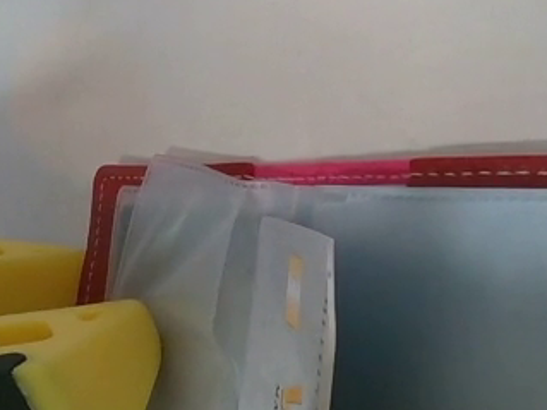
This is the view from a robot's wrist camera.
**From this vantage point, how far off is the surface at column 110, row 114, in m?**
That's 0.189 metres.

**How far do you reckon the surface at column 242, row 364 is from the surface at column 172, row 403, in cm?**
Around 2.8 centimetres, point to point.

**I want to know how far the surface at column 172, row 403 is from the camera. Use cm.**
That's 14.6 centimetres.

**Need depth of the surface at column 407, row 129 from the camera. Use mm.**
Somewhere near 111 millimetres.

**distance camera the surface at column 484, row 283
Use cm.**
That's 9.4 centimetres.

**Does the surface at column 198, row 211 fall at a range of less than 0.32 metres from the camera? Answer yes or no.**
yes

